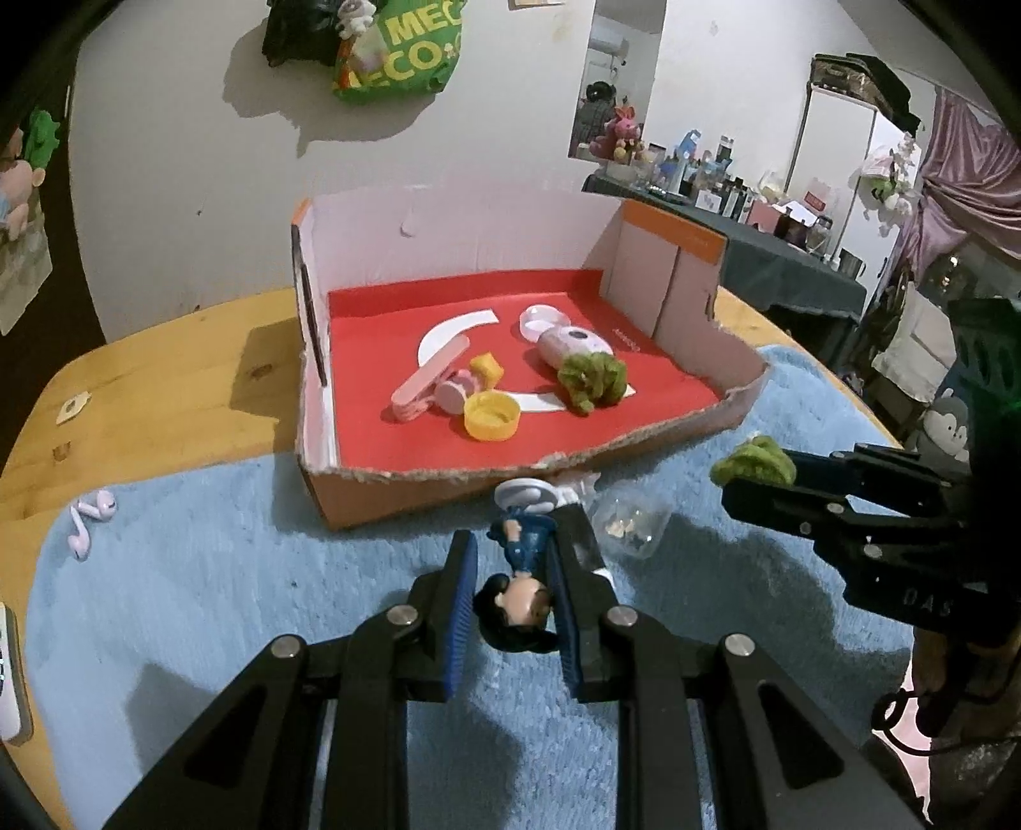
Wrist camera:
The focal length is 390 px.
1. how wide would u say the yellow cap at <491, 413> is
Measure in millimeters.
Probably around 31 mm.
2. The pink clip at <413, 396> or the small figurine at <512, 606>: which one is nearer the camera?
The small figurine, it seems.
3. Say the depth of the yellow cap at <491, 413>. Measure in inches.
Maybe 8.3 in.
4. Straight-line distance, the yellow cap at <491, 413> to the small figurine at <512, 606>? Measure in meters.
The distance is about 0.127 m.
